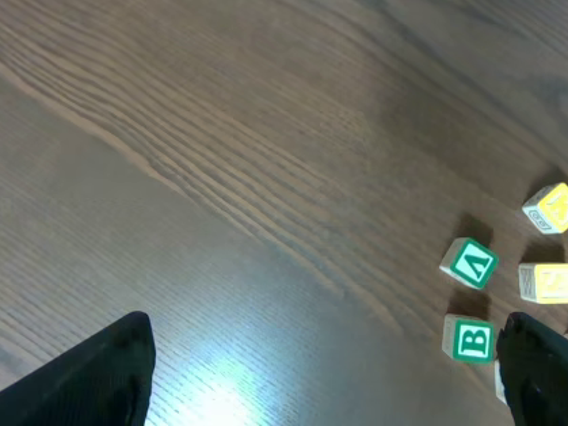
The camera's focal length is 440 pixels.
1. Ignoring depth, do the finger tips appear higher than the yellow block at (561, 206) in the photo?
No.
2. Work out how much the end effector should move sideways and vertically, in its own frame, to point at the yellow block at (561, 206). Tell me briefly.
Move 19.2 cm right and 10.0 cm down.
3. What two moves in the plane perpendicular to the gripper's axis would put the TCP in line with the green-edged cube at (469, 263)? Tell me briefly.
The gripper should go 11.5 cm right and 13.7 cm down.
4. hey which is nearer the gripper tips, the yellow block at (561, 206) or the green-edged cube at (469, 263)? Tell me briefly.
The green-edged cube is closer.
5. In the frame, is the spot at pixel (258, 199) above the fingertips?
Yes.
